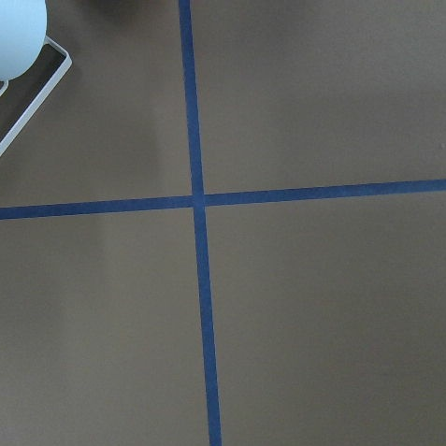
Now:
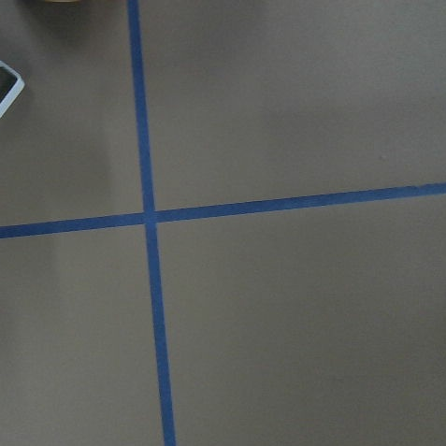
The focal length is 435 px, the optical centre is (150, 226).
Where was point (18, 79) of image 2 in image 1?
[66, 56]
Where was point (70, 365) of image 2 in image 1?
[112, 347]
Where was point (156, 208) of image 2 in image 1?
[205, 192]
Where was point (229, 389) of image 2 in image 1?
[273, 379]
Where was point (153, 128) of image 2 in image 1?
[204, 109]
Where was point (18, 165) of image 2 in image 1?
[65, 144]
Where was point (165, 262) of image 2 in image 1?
[211, 247]
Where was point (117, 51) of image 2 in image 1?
[169, 29]
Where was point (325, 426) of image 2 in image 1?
[372, 423]
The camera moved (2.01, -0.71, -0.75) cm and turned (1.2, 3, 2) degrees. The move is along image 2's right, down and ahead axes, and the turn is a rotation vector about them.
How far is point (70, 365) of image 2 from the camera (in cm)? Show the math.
In image 1: (112, 347)
Lens distortion: small
With the camera's turn undone = (112, 347) rotated by (-1.2, -3, -2) degrees = (93, 359)
Shift in x = 93 - 70 = 23 px
Pixels from centre = 93 - 150 = -57 px
Depth = (focal length × move right - pixels from centre × move ahead) / shift = (435 × 2.01 - (-57) × (-0.75)) / 23 = (874.35 - 42.75) / 23 = 831.6 / 23 = 36.2 cm
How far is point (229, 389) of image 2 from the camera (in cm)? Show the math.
In image 1: (273, 379)
Lens distortion: small
With the camera's turn undone = (273, 379) rotated by (-1.2, -3, -2) degrees = (255, 383)
Shift in x = 255 - 229 = 26 px
Pixels from centre = 255 - 150 = 105 px
Depth = (focal length × move right - pixels from centre × move ahead) / shift = (435 × 2.01 - 105 × (-0.75)) / 26 = (874.35 - (-78.75)) / 26 = 953.1 / 26 = 36.7 cm
